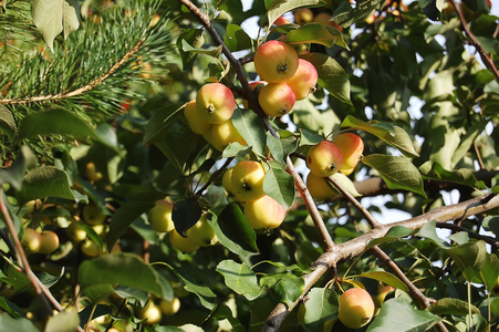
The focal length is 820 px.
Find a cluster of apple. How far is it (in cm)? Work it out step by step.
Pixel: (175, 237)
Opposite edges: (149, 211), (215, 244)
Size in the image = √((215 − 149)² + (244 − 211)²) = 74 px
Physical size ≈ 8.0 cm
Distance = focal length × physical size / size in the image = 820 × 8.0 / 74 = 88.6 cm
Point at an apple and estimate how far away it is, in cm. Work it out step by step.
Pixel: (276, 61)
Opposite edges: (253, 59), (297, 64)
Size in the image = √((297 − 253)² + (64 − 59)²) = 44 px
Physical size ≈ 4.2 cm
Distance = focal length × physical size / size in the image = 820 × 4.2 / 44 = 78.3 cm
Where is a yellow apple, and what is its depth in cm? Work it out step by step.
Pixel: (264, 213)
Opposite edges: (245, 211), (284, 214)
Size in the image = √((284 − 245)² + (214 − 211)²) = 39 px
Physical size ≈ 4.0 cm
Distance = focal length × physical size / size in the image = 820 × 4.0 / 39 = 84.1 cm
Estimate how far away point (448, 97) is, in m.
1.20
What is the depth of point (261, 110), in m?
0.82
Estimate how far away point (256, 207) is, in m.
0.82
